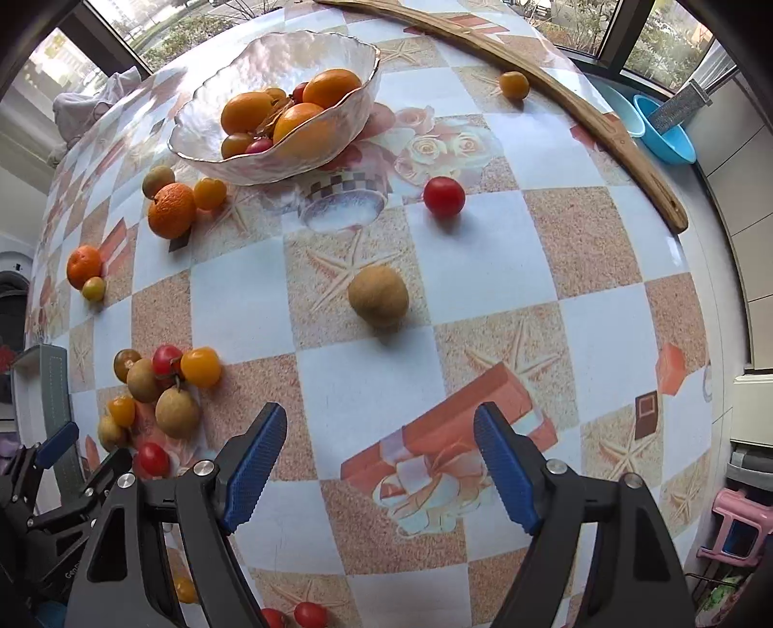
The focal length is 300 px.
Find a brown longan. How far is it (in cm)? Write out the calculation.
Pixel: (379, 298)
Opposite edges: (355, 275), (405, 316)
Apparent size = sqrt((405 - 355)^2 + (316 - 275)^2) = 65 px
Actual size ≈ 2.7 cm
Distance from the camera = focal length * actual size / apparent size = 300 * 2.7 / 65 = 12.5 cm
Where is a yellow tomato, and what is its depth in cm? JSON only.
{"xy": [209, 193], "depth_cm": 14.3}
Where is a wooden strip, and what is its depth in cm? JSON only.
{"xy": [579, 111], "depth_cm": 12.5}
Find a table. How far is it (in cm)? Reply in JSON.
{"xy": [484, 232], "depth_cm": 13.7}
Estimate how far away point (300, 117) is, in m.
0.120
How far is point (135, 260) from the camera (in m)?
0.165
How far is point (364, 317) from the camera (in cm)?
12.4
